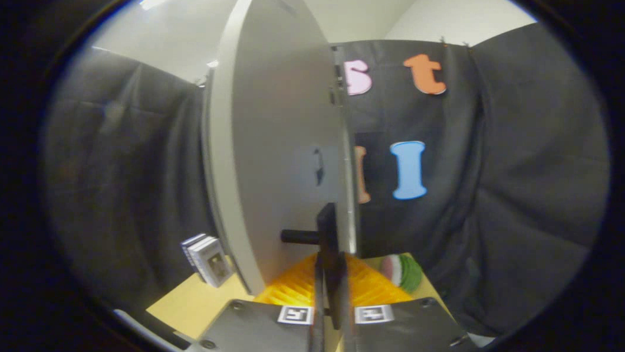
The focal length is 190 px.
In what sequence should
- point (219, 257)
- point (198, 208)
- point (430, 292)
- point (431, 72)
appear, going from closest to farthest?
point (430, 292) < point (431, 72) < point (219, 257) < point (198, 208)

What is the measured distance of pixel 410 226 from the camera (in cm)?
81.3

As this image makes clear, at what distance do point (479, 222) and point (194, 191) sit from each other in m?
1.499

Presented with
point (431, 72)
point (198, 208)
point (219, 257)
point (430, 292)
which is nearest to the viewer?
point (430, 292)

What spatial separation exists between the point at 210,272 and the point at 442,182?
43.66 inches

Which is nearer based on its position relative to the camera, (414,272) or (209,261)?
(414,272)

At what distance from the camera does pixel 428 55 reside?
57.9cm

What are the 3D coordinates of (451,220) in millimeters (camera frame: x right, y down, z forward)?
(660, 245, 732)

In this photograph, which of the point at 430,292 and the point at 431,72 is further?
the point at 431,72

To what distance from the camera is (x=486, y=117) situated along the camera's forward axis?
56.3 cm

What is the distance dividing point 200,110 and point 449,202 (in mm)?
1511

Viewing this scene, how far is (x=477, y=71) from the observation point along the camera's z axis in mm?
512

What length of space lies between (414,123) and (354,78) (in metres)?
0.344

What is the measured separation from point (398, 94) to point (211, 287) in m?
1.300

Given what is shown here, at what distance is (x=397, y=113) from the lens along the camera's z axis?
0.715 metres

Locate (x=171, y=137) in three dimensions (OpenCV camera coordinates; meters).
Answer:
(-0.770, -0.236, 0.824)

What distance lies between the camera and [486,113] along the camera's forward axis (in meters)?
0.554

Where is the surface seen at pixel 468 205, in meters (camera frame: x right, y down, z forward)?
(0.728, 0.159, 0.684)

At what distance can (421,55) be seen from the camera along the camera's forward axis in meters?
0.588

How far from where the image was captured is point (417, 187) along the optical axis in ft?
2.516

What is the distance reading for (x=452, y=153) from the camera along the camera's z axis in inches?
26.14

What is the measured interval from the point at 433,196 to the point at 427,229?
0.197 m

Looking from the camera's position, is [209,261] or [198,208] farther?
[198,208]
